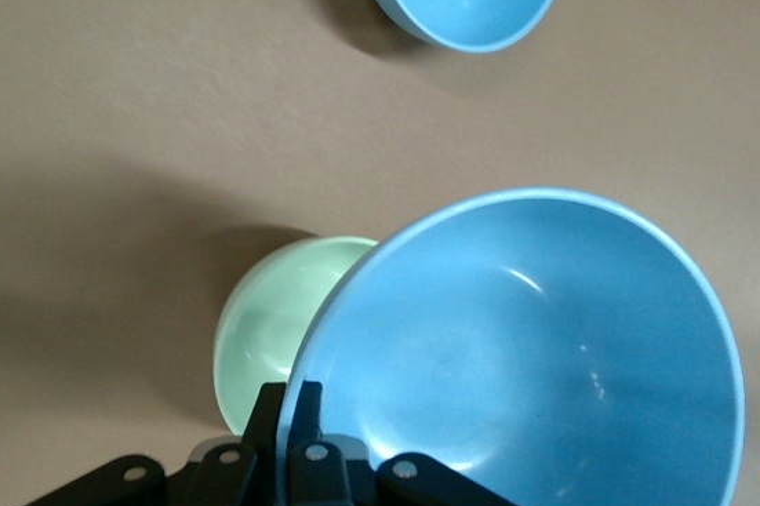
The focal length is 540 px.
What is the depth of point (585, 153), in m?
0.432
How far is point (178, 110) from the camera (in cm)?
29.3
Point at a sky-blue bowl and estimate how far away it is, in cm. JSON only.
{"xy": [524, 357], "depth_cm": 17.2}
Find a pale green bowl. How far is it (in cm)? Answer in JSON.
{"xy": [271, 321], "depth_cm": 31.9}
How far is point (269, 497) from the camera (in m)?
0.123
